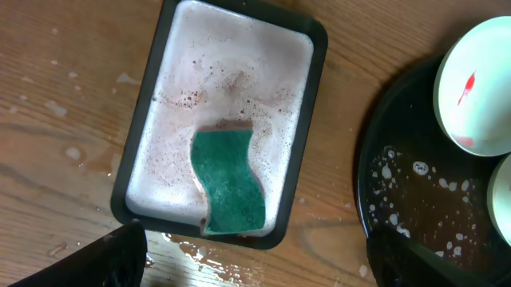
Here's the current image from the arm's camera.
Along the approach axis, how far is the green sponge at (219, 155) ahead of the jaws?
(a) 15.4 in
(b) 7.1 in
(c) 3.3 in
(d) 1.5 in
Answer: (b) 7.1 in
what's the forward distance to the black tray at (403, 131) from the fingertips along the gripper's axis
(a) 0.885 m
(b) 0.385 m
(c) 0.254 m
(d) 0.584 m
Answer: (c) 0.254 m
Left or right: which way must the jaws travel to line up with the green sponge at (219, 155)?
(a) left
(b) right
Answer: (a) left
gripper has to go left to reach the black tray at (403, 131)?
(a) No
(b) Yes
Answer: (a) No
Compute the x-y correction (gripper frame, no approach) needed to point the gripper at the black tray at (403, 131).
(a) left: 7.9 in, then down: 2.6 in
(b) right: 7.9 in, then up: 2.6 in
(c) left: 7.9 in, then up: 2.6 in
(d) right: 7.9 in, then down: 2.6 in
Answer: (d) right: 7.9 in, then down: 2.6 in
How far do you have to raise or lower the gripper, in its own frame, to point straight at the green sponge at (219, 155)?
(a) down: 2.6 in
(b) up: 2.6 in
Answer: (a) down: 2.6 in
